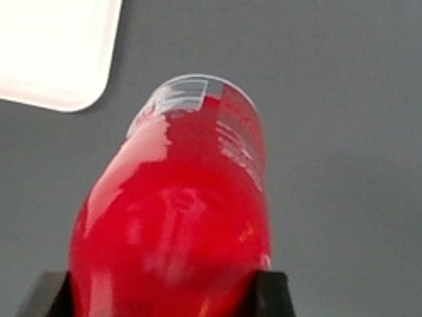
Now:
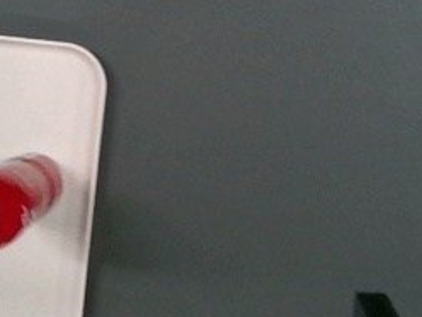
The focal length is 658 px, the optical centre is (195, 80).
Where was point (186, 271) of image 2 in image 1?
[219, 29]
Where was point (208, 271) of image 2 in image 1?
[241, 32]
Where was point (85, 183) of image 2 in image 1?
out of view
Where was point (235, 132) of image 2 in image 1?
out of view
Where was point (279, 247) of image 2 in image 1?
[317, 15]
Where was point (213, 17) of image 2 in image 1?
out of view
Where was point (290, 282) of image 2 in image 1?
[322, 51]
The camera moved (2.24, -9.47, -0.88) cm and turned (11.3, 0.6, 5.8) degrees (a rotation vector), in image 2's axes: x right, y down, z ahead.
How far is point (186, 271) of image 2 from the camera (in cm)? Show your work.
Match in image 1: (219, 29)
Lens distortion: small
With the camera's turn undone = (219, 29) rotated by (-11.3, -0.6, -5.8) degrees = (213, 157)
Parallax in y = 157 - 271 = -114 px
Pixels from centre = 157 - 80 = 77 px
Depth = (focal length * move down - pixels from centre * move ahead) / parallax = (658 * (-9.47) - 77 * (-0.88)) / (-114) = (-6231.26 - (-67.76)) / (-114) = -6163.5 / (-114) = 54.1 cm
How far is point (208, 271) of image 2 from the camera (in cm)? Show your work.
Match in image 1: (241, 32)
Lens distortion: small
With the camera's turn undone = (241, 32) rotated by (-11.3, -0.6, -5.8) degrees = (236, 158)
Parallax in y = 158 - 271 = -113 px
Pixels from centre = 158 - 80 = 78 px
Depth = (focal length * move down - pixels from centre * move ahead) / parallax = (658 * (-9.47) - 78 * (-0.88)) / (-113) = (-6231.26 - (-68.64)) / (-113) = -6162.62 / (-113) = 54.5 cm
